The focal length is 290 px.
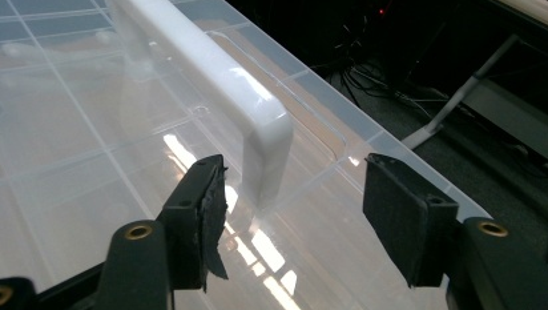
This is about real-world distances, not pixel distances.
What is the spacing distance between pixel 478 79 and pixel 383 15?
709mm

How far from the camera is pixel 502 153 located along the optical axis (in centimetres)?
160.4

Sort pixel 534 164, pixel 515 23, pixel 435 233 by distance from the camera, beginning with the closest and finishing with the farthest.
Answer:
pixel 435 233 → pixel 515 23 → pixel 534 164

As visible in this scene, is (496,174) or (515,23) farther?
(496,174)

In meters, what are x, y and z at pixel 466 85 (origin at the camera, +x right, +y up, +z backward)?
(0.886, 0.319, -1.333)

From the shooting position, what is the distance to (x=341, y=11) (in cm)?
138.3

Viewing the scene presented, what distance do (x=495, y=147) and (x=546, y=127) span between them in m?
0.450

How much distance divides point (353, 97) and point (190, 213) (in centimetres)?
165.5

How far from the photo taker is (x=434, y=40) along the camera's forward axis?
1641 millimetres

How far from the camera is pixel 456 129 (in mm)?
1655

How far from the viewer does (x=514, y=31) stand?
0.752 meters

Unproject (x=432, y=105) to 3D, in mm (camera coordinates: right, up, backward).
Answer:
(959, 297, -1747)

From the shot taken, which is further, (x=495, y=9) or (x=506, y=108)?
(x=506, y=108)

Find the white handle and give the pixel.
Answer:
[258,128]

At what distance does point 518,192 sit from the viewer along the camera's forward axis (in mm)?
1433

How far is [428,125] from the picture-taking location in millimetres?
1531

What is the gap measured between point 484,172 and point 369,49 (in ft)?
3.171

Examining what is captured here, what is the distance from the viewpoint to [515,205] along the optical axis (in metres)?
1.365
